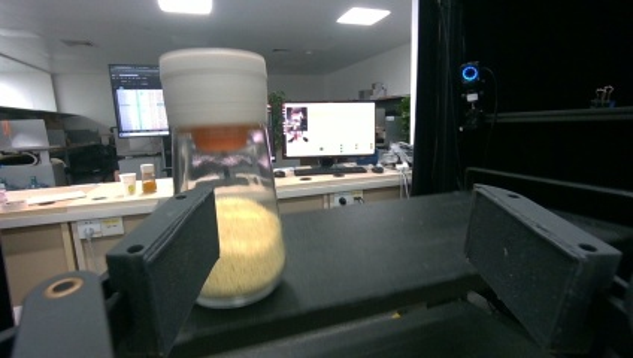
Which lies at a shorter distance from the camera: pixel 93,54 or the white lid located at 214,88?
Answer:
white lid located at 214,88
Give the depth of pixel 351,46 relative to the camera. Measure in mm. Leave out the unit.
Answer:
4596
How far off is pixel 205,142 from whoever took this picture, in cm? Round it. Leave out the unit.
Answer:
16
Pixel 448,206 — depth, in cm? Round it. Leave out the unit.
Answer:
35
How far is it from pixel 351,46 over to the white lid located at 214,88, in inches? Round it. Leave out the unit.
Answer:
191
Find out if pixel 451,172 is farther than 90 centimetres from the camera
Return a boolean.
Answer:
True
